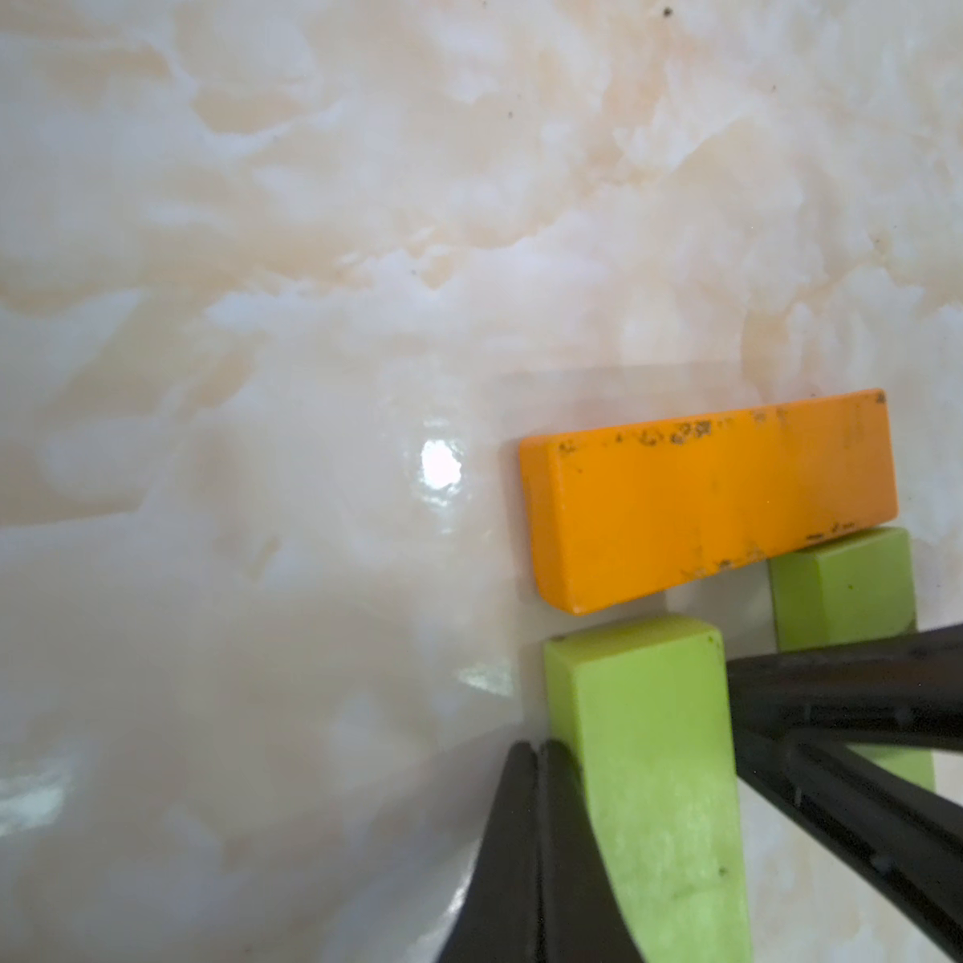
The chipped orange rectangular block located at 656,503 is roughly 2.7 centimetres across.
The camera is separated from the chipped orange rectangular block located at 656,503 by 9.5 centimetres.
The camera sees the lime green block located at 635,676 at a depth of 8.7 centimetres.
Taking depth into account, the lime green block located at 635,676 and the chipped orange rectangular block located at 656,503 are 2.7 centimetres apart.
